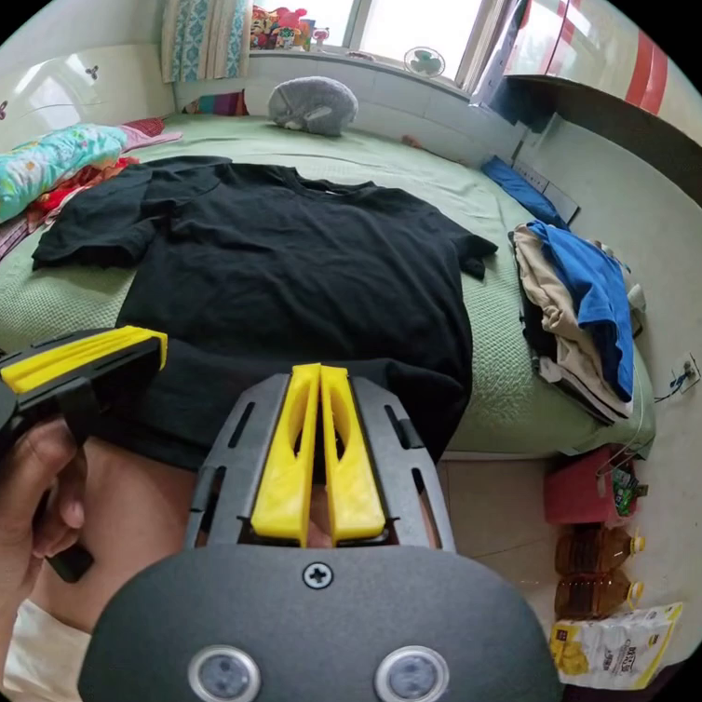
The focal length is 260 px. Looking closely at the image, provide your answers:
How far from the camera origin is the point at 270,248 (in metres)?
0.351

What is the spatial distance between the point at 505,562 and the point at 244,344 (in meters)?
0.969

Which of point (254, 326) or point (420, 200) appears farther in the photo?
point (420, 200)

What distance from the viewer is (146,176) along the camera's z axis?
0.373 metres

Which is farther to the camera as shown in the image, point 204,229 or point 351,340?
point 204,229

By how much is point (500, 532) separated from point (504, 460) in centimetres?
25.3

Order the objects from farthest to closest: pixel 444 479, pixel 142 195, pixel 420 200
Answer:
pixel 444 479 > pixel 420 200 > pixel 142 195

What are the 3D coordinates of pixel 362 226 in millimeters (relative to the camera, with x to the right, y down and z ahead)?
(23, -218, 432)

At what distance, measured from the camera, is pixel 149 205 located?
1.011 feet

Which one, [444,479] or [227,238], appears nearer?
[227,238]

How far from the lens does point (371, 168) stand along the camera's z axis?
0.704 m

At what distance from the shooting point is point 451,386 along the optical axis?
0.286m

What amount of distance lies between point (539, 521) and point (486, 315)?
88.6cm

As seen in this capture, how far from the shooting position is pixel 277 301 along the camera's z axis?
296 mm

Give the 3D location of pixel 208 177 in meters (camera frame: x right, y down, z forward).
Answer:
(-0.272, -0.354, 0.406)

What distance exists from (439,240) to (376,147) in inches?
35.63

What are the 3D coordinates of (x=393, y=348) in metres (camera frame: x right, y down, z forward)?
(0.049, -0.003, 0.297)

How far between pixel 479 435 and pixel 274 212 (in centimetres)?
48.1

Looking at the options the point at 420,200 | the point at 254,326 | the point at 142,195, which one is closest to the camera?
the point at 254,326

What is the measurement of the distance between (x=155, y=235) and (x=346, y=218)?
324 millimetres

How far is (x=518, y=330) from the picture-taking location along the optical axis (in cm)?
36.7

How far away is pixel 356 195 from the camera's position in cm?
48.6

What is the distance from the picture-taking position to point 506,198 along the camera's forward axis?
1008 millimetres
